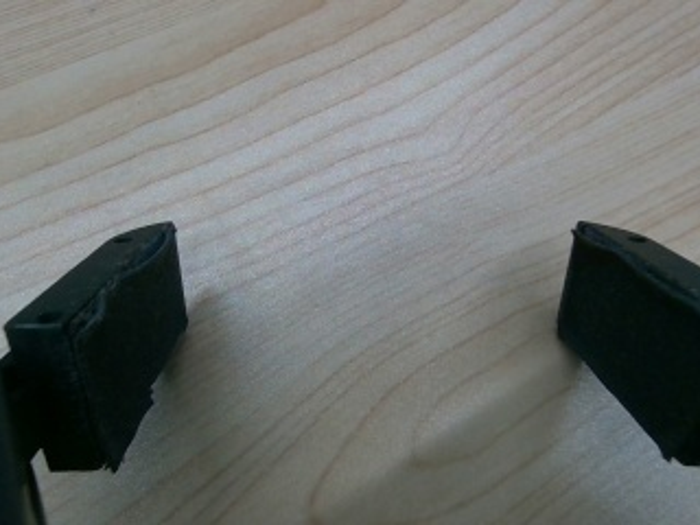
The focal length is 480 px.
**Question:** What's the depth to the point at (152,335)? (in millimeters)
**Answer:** roughly 78 millimeters

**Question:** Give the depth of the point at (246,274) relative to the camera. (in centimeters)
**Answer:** roughly 10.4 centimeters

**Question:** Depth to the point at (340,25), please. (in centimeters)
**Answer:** roughly 13.4 centimeters

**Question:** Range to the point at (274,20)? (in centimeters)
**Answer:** roughly 13.3 centimeters

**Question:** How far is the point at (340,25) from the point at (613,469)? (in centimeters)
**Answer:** roughly 12.7 centimeters

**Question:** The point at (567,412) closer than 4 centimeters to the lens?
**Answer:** no

